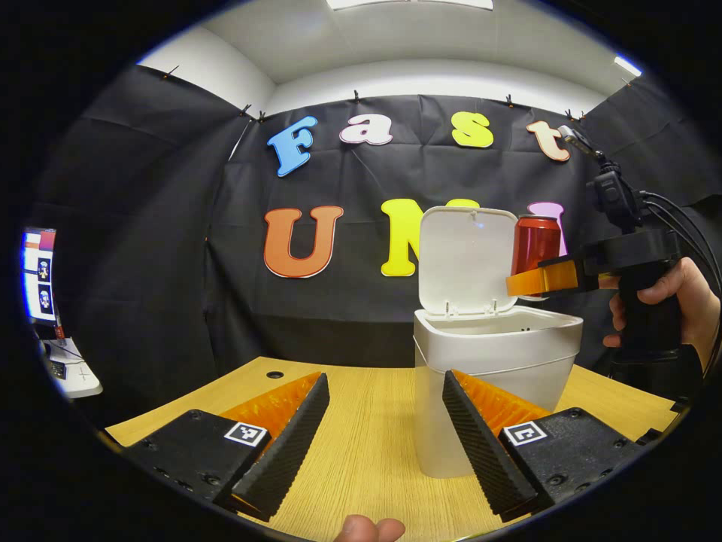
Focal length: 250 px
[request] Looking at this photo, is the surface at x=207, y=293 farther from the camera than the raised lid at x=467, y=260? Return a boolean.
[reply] True
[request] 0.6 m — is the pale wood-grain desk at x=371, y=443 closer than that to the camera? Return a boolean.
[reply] True
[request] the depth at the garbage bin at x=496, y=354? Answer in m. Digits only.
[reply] 0.166
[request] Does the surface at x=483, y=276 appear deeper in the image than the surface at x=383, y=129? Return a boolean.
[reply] False
